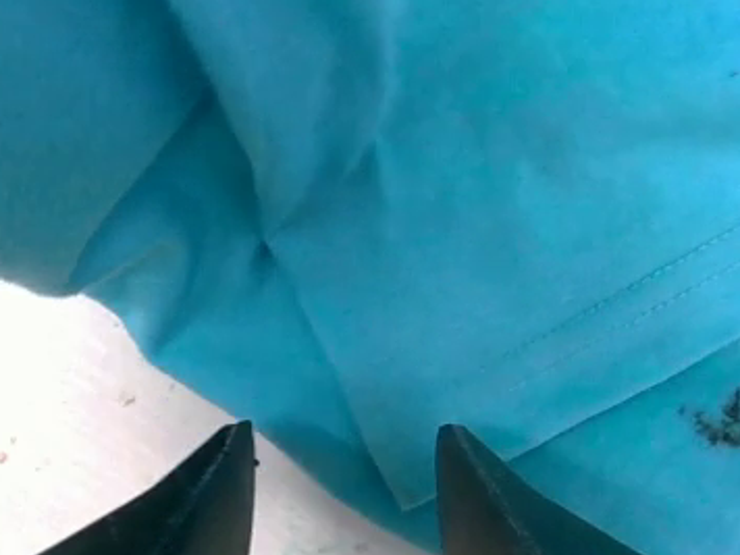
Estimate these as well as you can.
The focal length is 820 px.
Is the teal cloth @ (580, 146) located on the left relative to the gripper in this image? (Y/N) N
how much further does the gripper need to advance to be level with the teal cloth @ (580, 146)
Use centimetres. Estimated 3.8 centimetres.
